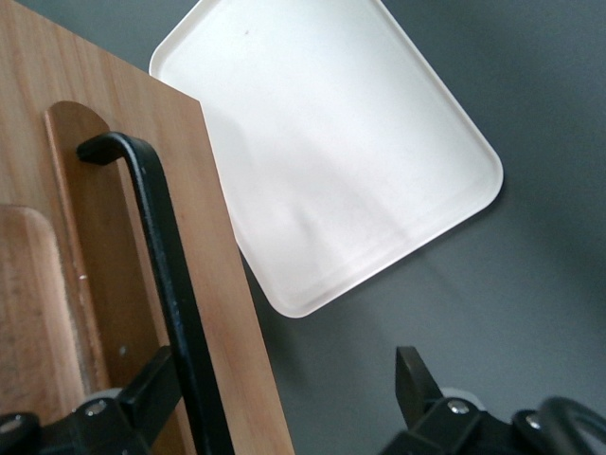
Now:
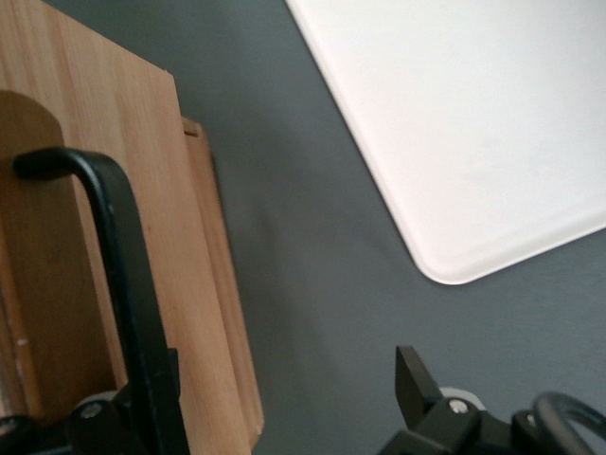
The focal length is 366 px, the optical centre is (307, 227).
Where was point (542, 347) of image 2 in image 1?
[380, 369]
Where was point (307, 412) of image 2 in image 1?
hidden
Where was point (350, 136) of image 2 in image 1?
hidden
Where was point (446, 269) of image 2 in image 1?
[295, 305]
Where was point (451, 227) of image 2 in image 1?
[293, 268]
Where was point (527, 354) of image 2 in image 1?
[370, 376]
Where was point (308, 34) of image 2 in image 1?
hidden
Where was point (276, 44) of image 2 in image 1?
hidden
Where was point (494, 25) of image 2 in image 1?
[302, 102]
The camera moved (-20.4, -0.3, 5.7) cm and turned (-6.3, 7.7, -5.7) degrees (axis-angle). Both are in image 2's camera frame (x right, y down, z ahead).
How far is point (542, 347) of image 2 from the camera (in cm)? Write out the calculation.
Match in image 1: (380, 369)
Lens distortion: small
With the camera's turn undone = (380, 369) rotated by (6.3, -7.7, 5.7) degrees = (317, 326)
Disparity in x = 317 - 542 = -225 px
Pixels from centre = 317 - 307 = 10 px
Depth = (focal length · move right - pixels from centre · move ahead) / disparity = (366 · (-20.4) - 10 · 5.7) / (-225) = (-7466.4 - 57) / (-225) = -7523.4 / (-225) = 33.4 cm
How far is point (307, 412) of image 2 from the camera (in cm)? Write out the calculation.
Match in image 1: hidden, so can't triangulate
Depth by eye ≈ 39.6 cm
